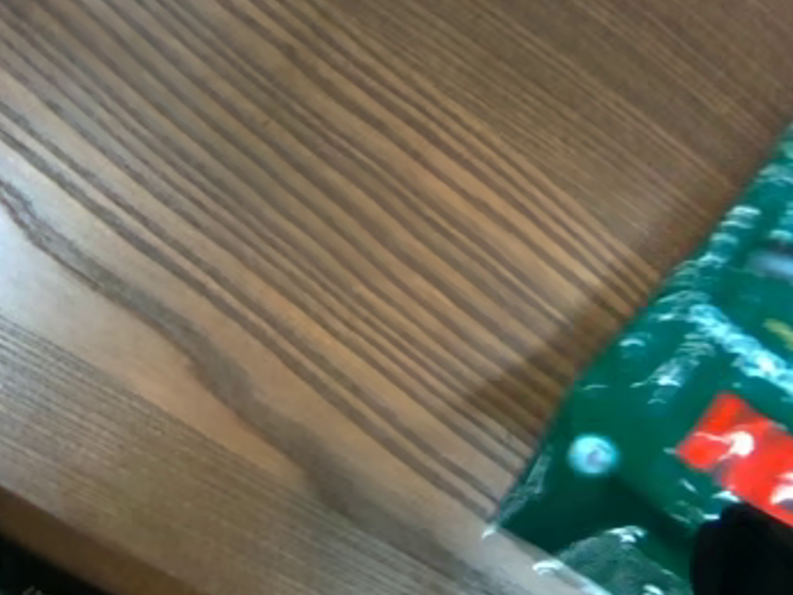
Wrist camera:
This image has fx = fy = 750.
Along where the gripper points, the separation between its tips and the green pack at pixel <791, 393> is 0.156 m.
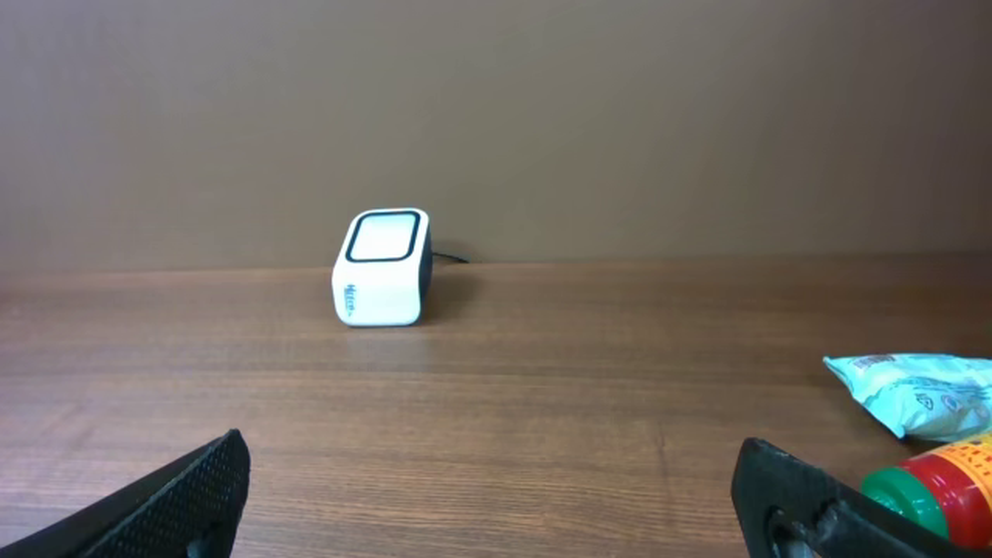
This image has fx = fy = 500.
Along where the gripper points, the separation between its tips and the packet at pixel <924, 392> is 0.184 m.
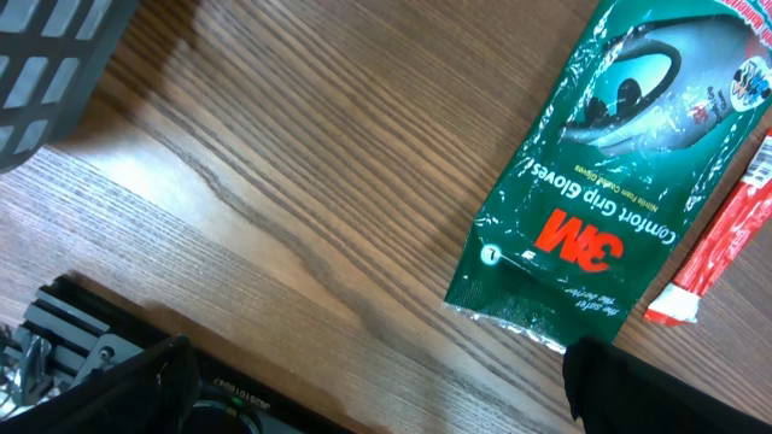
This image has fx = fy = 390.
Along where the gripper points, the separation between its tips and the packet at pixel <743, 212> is 0.173 m.
